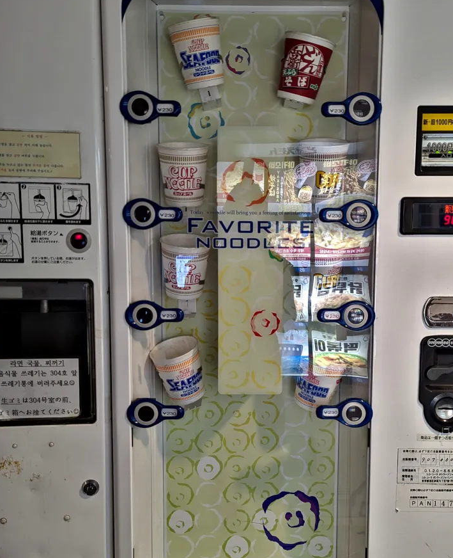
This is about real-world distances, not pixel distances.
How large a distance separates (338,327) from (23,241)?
698 mm

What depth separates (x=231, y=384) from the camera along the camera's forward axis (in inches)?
43.0

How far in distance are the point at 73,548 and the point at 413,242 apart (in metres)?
0.96

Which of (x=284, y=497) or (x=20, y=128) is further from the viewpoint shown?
(x=284, y=497)

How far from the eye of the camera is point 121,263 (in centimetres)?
103

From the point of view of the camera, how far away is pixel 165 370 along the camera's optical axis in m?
1.07

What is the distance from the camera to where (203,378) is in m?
1.17

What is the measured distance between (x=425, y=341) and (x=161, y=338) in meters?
0.59

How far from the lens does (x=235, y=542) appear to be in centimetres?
121

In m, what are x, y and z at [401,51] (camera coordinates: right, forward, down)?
(0.35, 0.97, -0.45)

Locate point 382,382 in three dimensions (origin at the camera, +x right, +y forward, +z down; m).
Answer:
(0.33, 1.04, 0.22)

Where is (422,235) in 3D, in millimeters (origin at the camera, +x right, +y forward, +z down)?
(405, 1001, -91)

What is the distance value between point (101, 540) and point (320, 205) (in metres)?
0.86

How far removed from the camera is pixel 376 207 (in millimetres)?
1001

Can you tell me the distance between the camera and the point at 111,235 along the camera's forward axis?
1.03m

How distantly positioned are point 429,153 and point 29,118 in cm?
80

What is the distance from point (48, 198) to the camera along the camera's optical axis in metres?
1.01

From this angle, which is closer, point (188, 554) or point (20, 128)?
point (20, 128)

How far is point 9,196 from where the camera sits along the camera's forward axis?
1004mm

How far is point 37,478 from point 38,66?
834 mm
